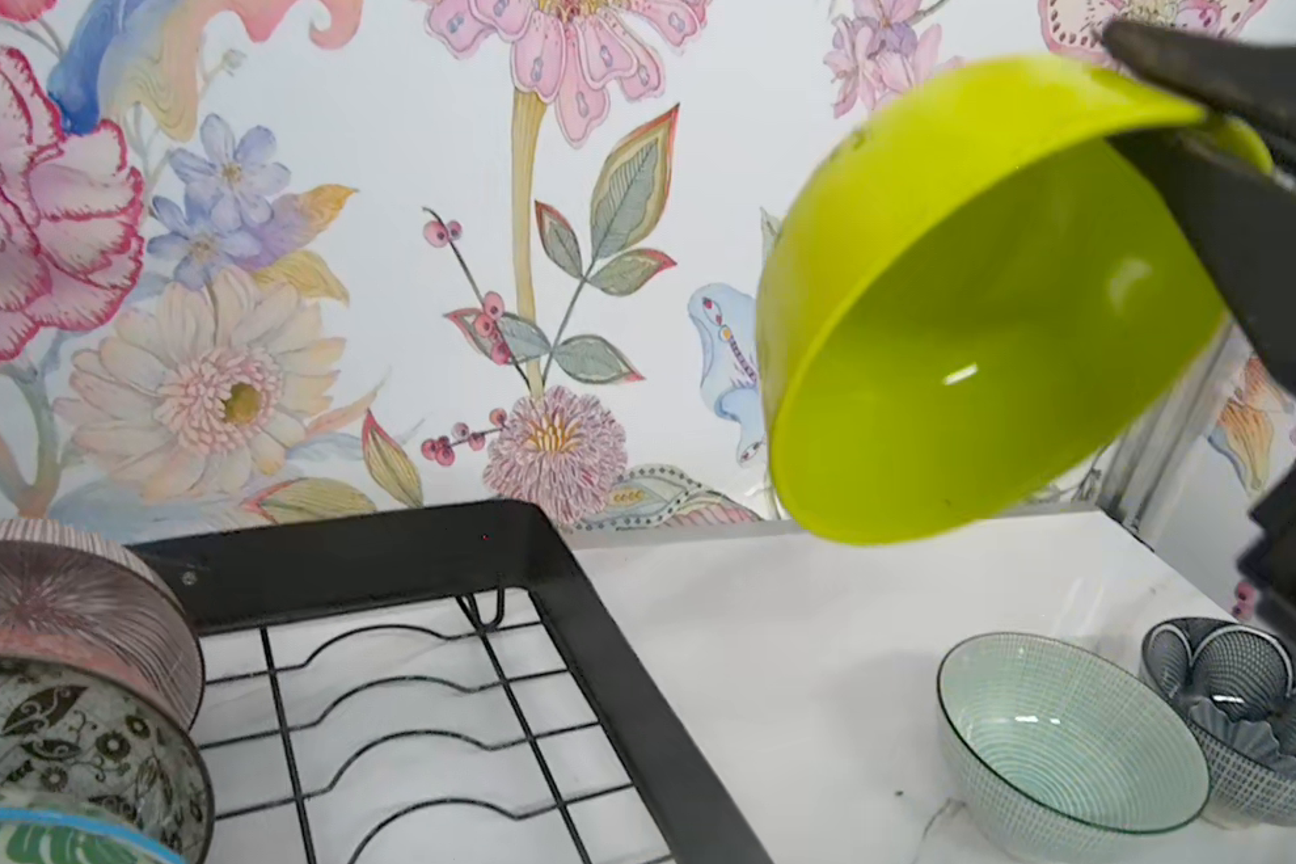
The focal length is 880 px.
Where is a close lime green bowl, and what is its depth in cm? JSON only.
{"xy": [992, 300], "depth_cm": 22.2}
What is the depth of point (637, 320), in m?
0.54
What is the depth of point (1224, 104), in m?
0.14
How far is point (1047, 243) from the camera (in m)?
0.21
